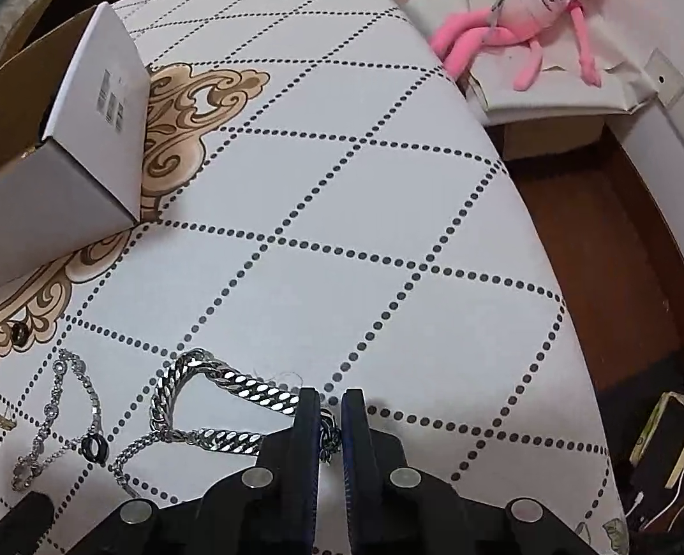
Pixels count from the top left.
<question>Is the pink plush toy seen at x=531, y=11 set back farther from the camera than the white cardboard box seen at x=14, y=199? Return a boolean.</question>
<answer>True</answer>
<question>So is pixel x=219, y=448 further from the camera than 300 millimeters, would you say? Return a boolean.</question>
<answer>False</answer>
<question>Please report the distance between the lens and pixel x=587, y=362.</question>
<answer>544 millimeters.</answer>
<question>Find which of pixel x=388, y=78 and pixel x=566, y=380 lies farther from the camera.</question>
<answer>Pixel x=388, y=78.</answer>
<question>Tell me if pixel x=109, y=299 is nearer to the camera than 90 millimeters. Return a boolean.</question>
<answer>False</answer>
